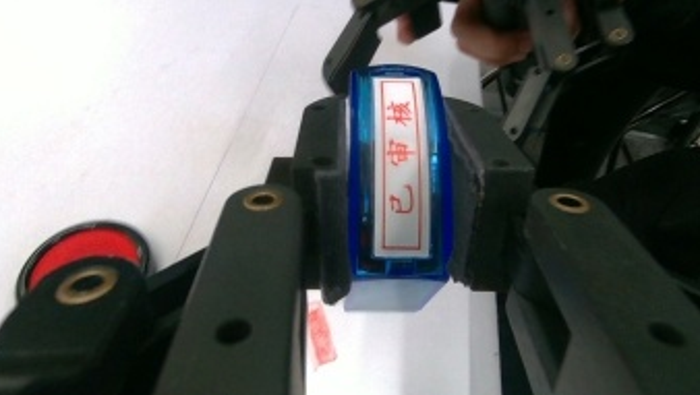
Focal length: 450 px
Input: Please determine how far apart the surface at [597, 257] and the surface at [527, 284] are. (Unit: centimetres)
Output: About 2 cm.
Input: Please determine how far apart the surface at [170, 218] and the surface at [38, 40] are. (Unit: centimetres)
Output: About 25 cm.
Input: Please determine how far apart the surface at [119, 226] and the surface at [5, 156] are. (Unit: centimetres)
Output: About 12 cm.
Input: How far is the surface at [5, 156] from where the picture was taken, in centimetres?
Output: That's 32 cm.
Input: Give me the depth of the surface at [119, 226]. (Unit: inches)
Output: About 11 in.
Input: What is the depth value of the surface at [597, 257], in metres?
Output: It's 0.06 m away.
